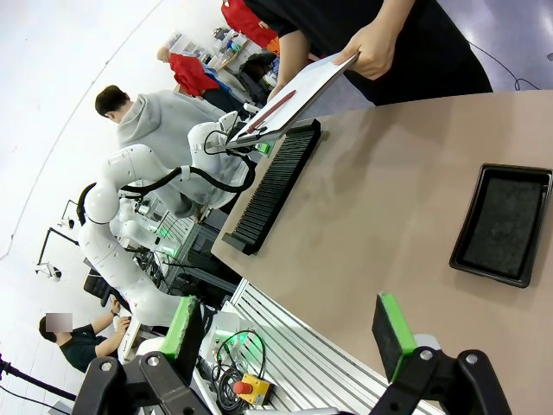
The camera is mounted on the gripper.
The z-distance from the camera to the surface at (215,374) is 0.98 metres.
For the surface at (524,151) versus the surface at (325,278), the deeper object is the surface at (325,278).
Of the surface at (190,22) and the surface at (180,243), nearest the camera position is the surface at (180,243).
By my estimate, the surface at (68,300) is 4.02 metres from the camera.
Measured from the camera, the surface at (215,92) is 3.46 metres away.
The actual distance between the surface at (68,300) and the surface at (524,151) is close to 5.41 metres.
